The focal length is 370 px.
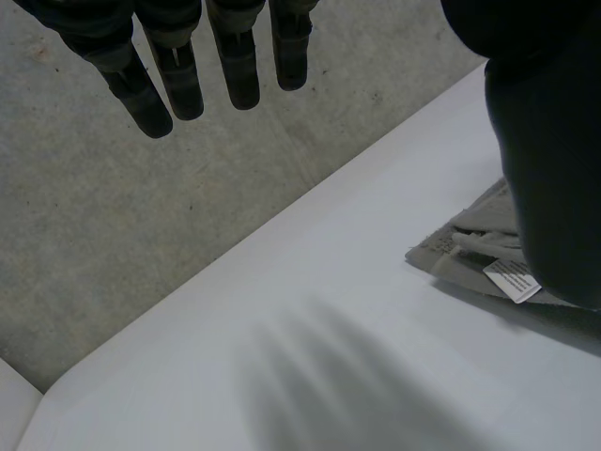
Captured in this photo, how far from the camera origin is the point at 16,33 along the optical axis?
0.51 metres

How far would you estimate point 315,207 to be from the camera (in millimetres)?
585

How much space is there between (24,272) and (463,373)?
2.036 ft

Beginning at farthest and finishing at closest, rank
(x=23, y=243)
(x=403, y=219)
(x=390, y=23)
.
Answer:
(x=390, y=23)
(x=23, y=243)
(x=403, y=219)

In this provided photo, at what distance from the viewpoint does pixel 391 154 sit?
0.60 metres

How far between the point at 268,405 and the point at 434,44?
0.79 m

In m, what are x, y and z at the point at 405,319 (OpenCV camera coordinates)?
(0.072, 0.063, 0.256)

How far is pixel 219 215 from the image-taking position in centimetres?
65.1

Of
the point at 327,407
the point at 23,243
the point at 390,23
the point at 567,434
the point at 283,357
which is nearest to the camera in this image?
the point at 567,434

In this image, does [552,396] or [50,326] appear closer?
[552,396]

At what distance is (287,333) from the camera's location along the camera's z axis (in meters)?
0.33

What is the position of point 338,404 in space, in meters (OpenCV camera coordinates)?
(0.023, 0.108, 0.226)

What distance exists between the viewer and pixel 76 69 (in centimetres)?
54.5

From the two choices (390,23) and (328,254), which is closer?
(328,254)

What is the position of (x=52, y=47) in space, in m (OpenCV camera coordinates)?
(-0.363, -0.264, 0.531)

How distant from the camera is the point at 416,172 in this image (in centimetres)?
47.2

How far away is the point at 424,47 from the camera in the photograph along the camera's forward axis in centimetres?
76.4

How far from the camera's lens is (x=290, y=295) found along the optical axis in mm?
382

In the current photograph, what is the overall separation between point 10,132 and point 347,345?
1.863 feet

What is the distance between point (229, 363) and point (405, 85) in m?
0.66

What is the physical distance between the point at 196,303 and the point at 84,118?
330 mm

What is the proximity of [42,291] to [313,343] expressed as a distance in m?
0.49

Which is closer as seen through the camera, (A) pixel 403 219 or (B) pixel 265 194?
(A) pixel 403 219
